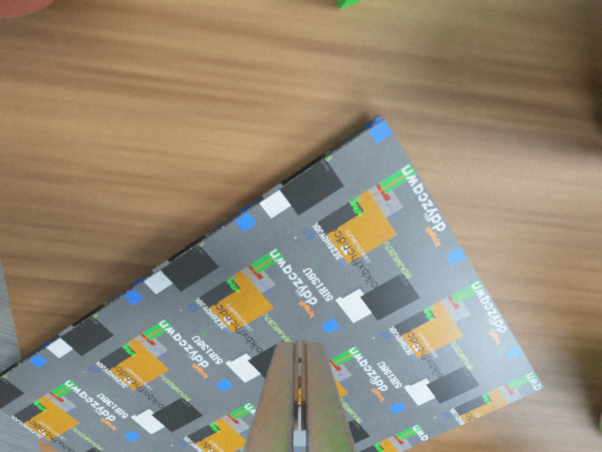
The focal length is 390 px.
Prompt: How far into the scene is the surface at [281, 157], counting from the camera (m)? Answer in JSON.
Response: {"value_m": 0.14}

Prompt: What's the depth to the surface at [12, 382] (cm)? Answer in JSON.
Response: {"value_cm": 17}

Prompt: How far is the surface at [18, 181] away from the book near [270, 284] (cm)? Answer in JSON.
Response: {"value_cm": 10}

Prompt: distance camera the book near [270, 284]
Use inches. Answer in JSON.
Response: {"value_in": 6}

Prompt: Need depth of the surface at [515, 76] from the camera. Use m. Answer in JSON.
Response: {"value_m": 0.13}

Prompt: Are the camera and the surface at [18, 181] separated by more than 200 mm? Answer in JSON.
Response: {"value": false}

